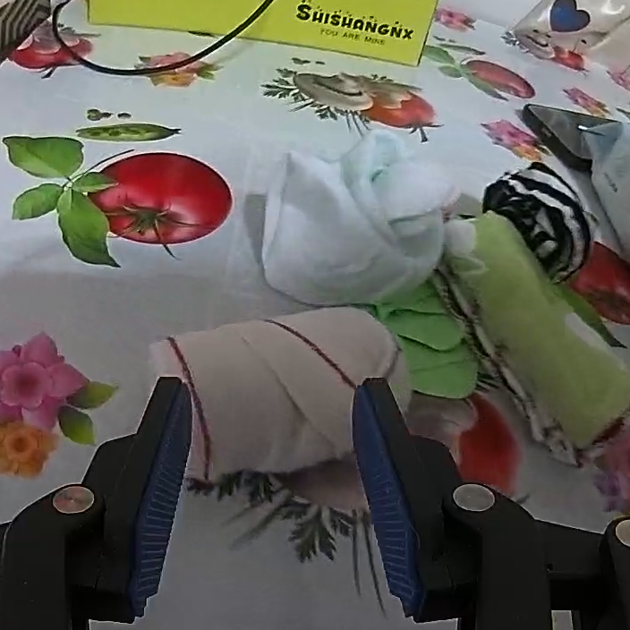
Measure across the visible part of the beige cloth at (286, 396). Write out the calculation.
Physical size ≈ 4.5 cm
Edges: (270, 320), (302, 469)
Size in the image = sqrt((302 - 270)^2 + (469 - 320)^2) = 152 px
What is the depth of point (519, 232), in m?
0.23
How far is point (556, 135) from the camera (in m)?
0.36
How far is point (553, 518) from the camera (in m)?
0.17
